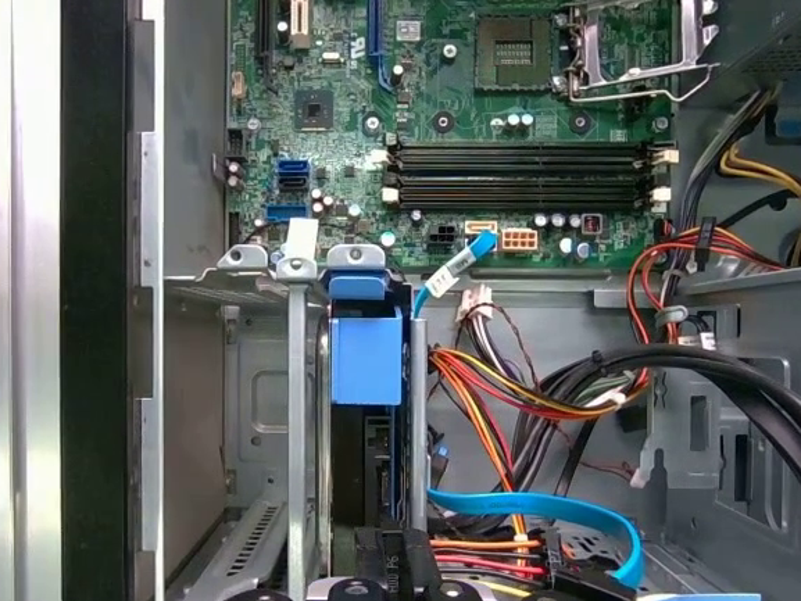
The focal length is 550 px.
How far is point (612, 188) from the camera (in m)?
0.29
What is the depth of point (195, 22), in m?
0.26
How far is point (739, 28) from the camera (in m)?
0.26
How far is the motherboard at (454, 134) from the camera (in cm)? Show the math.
Real size ≈ 24.2 cm
Edges: (228, 134), (671, 134)
Size in the image = 671 - 228 = 443 px
Depth = focal length × real size / size in the image = 550 × 24.2 / 443 = 30.0 cm
